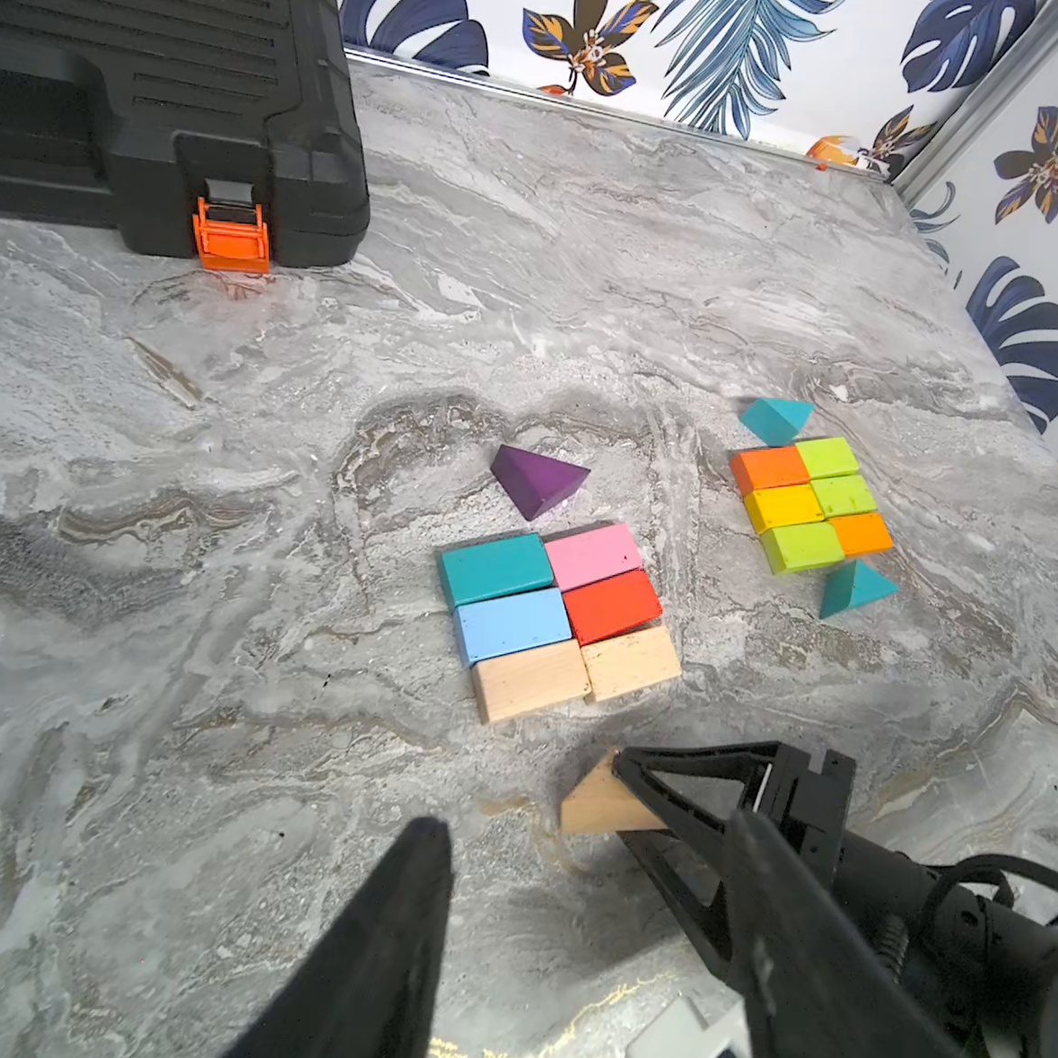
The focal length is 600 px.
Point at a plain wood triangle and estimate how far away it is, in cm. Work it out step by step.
Pixel: (600, 804)
Endpoints: (565, 835), (631, 793)
Apparent size = sqrt((631 - 565)^2 + (835 - 793)^2) = 78 px
Physical size ≈ 4.0 cm
Distance = focal length * physical size / apparent size = 600 * 4.0 / 78 = 30.8 cm
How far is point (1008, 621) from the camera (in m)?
0.51
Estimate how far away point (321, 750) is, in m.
0.28
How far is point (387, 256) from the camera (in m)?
0.42
